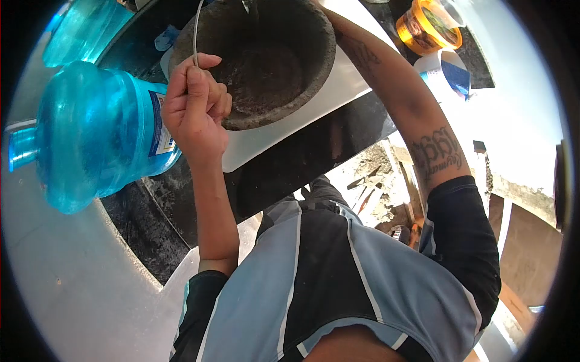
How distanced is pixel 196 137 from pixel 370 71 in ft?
0.80

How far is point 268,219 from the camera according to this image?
48.3cm

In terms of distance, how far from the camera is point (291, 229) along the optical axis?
373mm

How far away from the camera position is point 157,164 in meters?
0.38

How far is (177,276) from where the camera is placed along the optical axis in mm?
437

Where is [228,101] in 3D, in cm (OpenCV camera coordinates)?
(-6.6, -10.4, 20.0)

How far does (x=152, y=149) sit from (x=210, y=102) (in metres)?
0.23

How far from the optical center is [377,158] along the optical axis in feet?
4.43

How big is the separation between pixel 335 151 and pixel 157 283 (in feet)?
2.45

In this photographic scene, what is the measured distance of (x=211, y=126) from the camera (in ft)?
0.57

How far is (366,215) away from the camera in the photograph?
1.44 metres

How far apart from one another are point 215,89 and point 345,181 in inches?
52.93

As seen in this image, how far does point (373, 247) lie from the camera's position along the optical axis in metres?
0.24

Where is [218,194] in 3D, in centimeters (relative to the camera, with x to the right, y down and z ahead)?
(-9.6, 1.1, 26.0)

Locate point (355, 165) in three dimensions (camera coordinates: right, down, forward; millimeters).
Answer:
(556, -171, 1367)

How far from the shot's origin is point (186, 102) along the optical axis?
0.499ft
